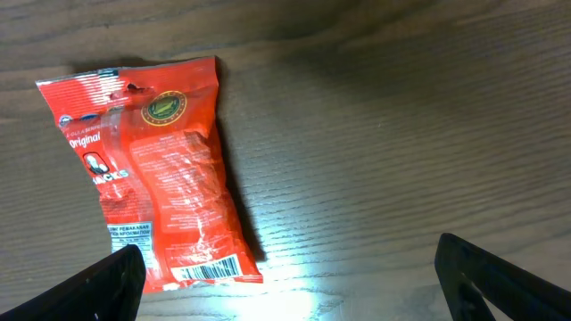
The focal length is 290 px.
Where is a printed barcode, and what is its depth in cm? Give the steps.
Position in the image: (220, 268)
Endpoints: (176, 278), (238, 264)
Size in pixels = sqrt((238 - 176)^2 + (278 - 264)^2) = 64 px
Physical size ≈ 4.2 cm
Depth = focal length * physical size / size in pixels = 290 * 4.2 / 64 = 19.0 cm
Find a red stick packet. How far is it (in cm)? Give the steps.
Position in the image: (136, 112)
Endpoints: (125, 68), (172, 289)
Size in pixels = sqrt((172 - 125)^2 + (289 - 68)^2) = 226 px
Physical size ≈ 15.2 cm
Depth = focal length * physical size / size in pixels = 290 * 15.2 / 226 = 19.5 cm
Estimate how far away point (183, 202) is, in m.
0.182
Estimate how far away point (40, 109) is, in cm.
21.2
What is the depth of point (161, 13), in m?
0.199
